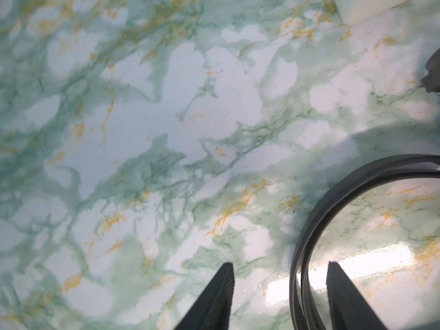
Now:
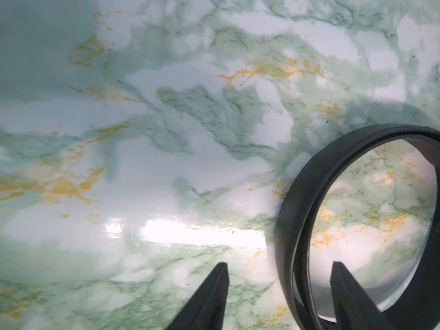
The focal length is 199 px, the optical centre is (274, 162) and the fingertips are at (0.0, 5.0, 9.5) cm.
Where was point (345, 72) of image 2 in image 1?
[286, 168]
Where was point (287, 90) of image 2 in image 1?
[251, 212]
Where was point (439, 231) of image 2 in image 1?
out of view
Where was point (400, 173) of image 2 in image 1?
[398, 206]
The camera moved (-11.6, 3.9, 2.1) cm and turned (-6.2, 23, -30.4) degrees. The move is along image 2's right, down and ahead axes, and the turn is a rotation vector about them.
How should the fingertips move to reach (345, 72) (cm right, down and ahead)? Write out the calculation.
Match in image 1: (286, 168)
Lens distortion: small
Without the rotation = (286, 168) rotated by (6.2, -23, 30.4) degrees = (208, 131)
Parallax in x = 208 - 345 = -137 px
Pixels from centre = 208 - 274 = -66 px
Depth = (focal length * move right - pixels from centre * move ahead) / parallax = (199 * (-11.6) - (-66) * 2.1) / (-137) = (-2308.4 - (-138.6)) / (-137) = -2169.8 / (-137) = 15.8 cm
Right of the camera ~ 5.6 cm
Down from the camera ~ -6.7 cm
From the fingertips = (right, down, depth) - fingertips = (5.6, -6.7, 15.8) - (0.0, 5.0, 9.5) = (5.6, -11.7, 6.3) cm
Would closing now pinch that exact spot? no
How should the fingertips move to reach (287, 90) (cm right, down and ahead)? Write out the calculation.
Match in image 1: (251, 212)
Lens distortion: small
Without the rotation = (251, 212) rotated by (6.2, -23, 30.4) degrees = (145, 153)
Parallax in x = 145 - 287 = -142 px
Pixels from centre = 145 - 274 = -129 px
Depth = (focal length * move right - pixels from centre * move ahead) / parallax = (199 * (-11.6) - (-129) * 2.1) / (-142) = (-2308.4 - (-270.9)) / (-142) = -2037.5 / (-142) = 14.3 cm
Right of the camera ~ 0.9 cm
Down from the camera ~ -4.9 cm
From the fingertips = (right, down, depth) - fingertips = (0.9, -4.9, 14.3) - (0.0, 5.0, 9.5) = (0.9, -9.9, 4.8) cm
Would closing now pinch that exact spot? no
